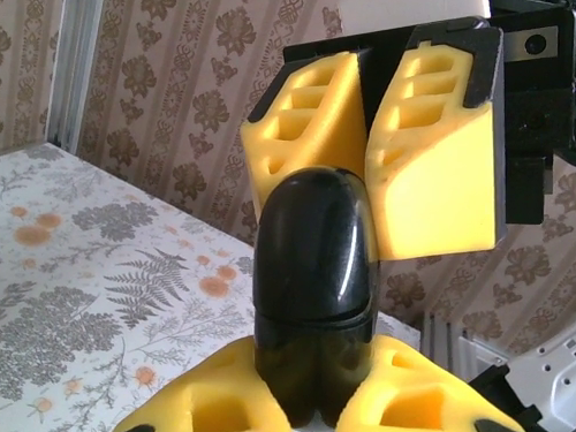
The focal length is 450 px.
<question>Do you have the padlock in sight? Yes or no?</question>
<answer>No</answer>
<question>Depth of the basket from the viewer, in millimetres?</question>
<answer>I can't find the basket in this picture.</answer>
